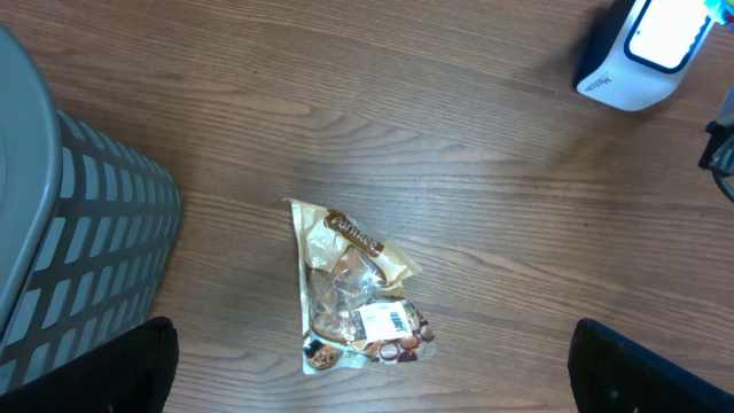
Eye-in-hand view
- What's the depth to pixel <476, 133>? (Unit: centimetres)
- 44.5 cm
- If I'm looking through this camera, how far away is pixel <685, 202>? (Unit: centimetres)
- 47.0 cm
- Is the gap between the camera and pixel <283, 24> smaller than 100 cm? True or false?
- true
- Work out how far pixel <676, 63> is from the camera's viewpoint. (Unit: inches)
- 15.7 in
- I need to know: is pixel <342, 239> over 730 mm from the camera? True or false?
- false
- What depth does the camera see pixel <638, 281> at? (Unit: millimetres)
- 461 mm
